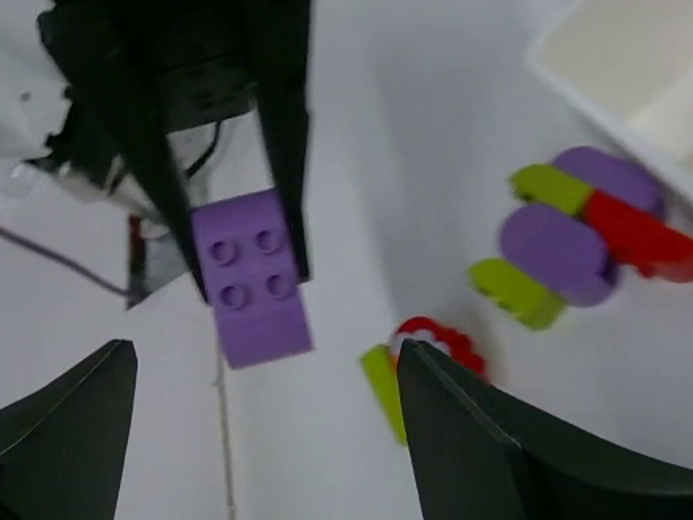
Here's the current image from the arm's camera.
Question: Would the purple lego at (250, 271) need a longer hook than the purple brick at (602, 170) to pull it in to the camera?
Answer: No

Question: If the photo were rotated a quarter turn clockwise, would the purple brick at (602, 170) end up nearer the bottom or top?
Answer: Bottom

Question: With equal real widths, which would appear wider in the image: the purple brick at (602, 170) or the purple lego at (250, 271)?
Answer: The purple lego

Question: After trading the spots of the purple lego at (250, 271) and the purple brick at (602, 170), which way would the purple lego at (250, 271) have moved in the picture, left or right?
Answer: Right

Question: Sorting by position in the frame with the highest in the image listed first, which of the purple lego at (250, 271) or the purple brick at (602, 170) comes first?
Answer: The purple brick

